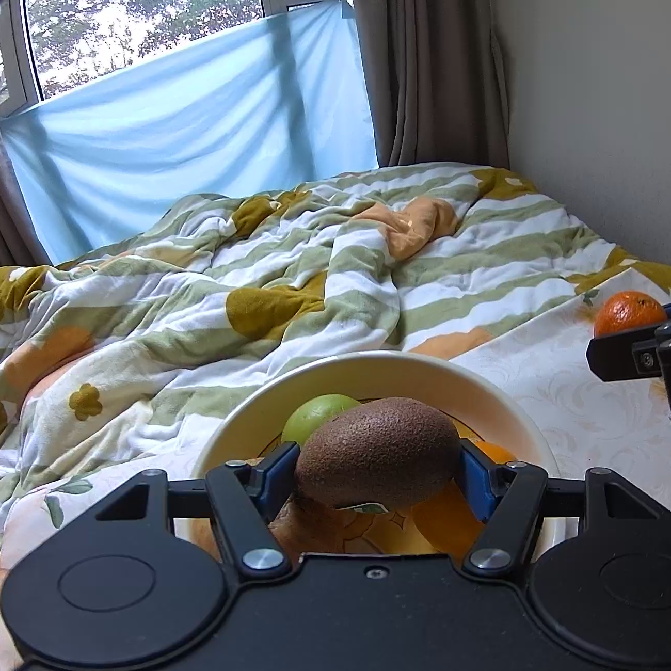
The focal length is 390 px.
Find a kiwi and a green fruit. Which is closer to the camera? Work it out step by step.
Kiwi: pixel (392, 452), depth ≈ 11.7 cm
Green fruit: pixel (303, 418), depth ≈ 18.7 cm
Comparison: 11.7 < 18.7
Answer: kiwi
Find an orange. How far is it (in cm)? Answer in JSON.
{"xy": [624, 310], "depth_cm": 12.4}
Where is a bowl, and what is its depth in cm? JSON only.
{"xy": [481, 411], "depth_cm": 21.5}
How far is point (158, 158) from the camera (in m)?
1.01
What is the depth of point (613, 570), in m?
0.05
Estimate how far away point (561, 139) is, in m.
0.85
